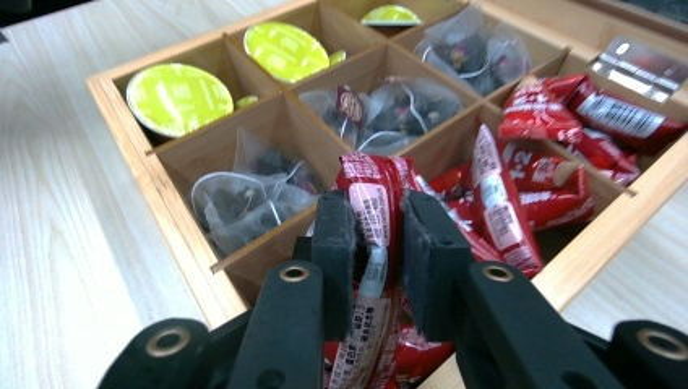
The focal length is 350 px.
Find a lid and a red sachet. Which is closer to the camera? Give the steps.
Lid: at (177, 96), depth ≈ 19.0 cm
Red sachet: at (636, 125), depth ≈ 16.7 cm
Depths: 16.7 < 19.0
Closer: red sachet
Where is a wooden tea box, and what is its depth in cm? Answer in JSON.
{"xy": [565, 29], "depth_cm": 19.7}
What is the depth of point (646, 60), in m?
0.17
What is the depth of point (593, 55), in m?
0.18
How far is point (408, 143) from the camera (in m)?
0.16
